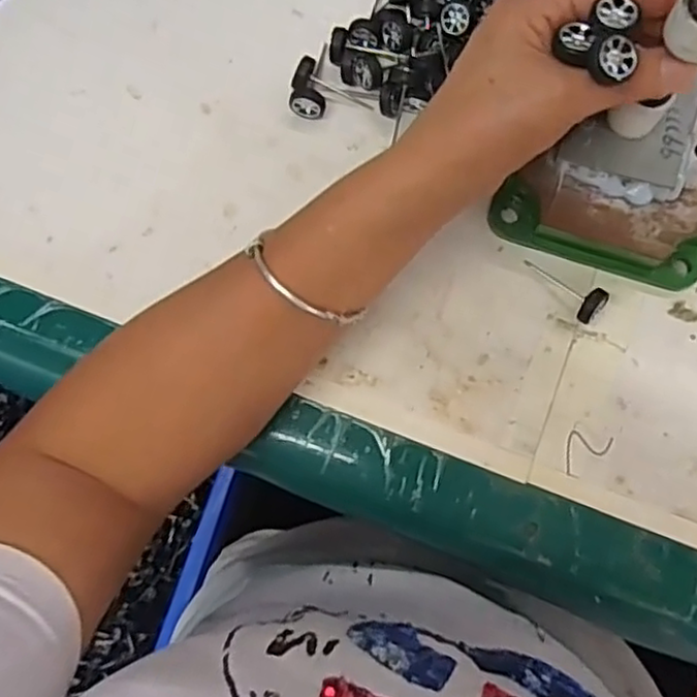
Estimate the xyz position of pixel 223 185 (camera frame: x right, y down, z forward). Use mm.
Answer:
(-69, -94, 394)

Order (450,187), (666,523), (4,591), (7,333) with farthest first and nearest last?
(7,333) → (666,523) → (450,187) → (4,591)

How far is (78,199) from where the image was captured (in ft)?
1.311

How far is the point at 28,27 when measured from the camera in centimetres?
41.9

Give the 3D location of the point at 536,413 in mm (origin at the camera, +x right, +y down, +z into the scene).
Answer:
(100, 32, 367)

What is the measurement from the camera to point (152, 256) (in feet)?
1.294

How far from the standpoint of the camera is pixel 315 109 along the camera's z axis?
0.385 meters

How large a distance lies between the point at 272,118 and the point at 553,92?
0.605 ft

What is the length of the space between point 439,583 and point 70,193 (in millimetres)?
294

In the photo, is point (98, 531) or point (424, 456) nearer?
point (98, 531)

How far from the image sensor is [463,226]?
1.243ft

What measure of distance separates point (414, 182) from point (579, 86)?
0.078 m

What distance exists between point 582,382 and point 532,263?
0.069 m

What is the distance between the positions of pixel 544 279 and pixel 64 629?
0.266 m

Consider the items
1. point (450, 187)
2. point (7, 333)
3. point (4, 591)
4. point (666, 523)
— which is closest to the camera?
point (4, 591)

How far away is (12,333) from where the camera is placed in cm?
39.9

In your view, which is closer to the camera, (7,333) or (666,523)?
(666,523)

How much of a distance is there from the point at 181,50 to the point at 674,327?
0.322m

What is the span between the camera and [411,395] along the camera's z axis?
0.374 metres

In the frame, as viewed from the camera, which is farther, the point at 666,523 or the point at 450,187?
the point at 666,523

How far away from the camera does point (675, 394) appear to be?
36.1 centimetres

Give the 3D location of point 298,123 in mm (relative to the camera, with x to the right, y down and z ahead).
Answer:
(-28, -131, 396)

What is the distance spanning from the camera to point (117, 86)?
0.405 m
